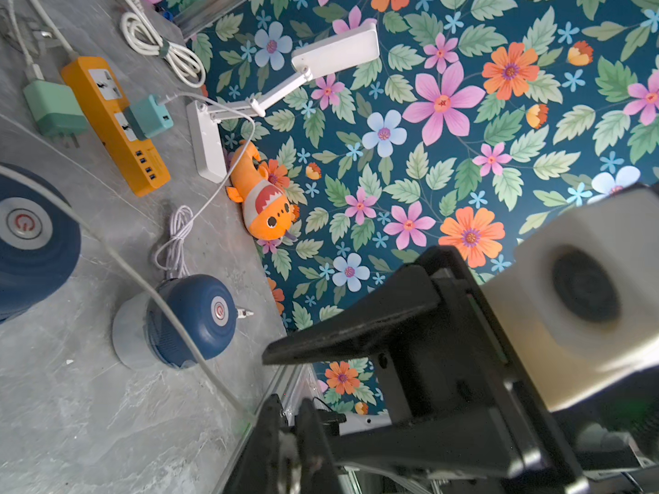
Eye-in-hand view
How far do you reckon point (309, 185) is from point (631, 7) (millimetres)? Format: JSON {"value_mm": 624}
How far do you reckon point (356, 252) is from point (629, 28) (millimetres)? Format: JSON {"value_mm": 599}
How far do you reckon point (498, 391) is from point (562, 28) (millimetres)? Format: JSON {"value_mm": 719}
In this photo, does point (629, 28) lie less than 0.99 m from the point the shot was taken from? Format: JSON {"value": true}
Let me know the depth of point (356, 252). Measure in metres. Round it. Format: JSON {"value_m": 0.74}
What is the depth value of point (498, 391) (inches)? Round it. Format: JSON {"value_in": 5}
